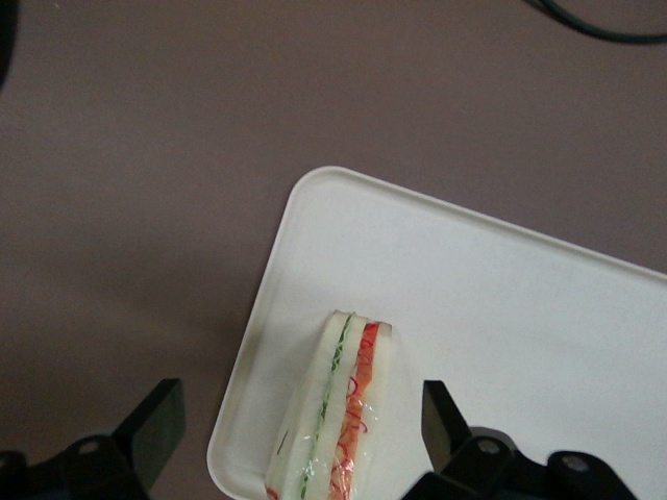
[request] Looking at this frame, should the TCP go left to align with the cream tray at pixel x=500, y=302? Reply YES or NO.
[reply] NO
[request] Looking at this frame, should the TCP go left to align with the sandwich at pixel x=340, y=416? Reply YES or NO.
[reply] NO
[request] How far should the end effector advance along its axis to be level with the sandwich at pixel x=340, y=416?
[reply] The sandwich at pixel x=340, y=416: 8.0 cm.
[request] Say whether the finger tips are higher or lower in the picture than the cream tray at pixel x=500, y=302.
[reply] In the picture, the finger tips appear lower than the cream tray at pixel x=500, y=302.
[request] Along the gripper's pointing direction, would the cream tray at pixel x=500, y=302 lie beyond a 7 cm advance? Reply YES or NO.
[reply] YES
